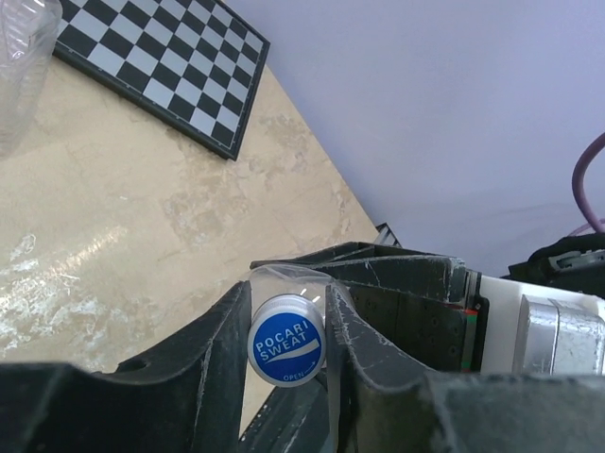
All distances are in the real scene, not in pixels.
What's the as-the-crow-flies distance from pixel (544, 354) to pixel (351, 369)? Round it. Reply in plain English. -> Between pixel (544, 354) and pixel (351, 369), the distance is 0.10 m.
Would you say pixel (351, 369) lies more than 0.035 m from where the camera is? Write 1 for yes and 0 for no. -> 1
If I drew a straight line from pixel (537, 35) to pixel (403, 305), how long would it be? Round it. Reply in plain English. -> The vector from pixel (537, 35) to pixel (403, 305) has a length of 0.53 m.
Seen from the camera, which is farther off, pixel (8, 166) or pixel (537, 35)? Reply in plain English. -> Of the pair pixel (8, 166) and pixel (537, 35), the one farther out is pixel (537, 35).
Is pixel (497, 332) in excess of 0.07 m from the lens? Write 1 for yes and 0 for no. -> 1
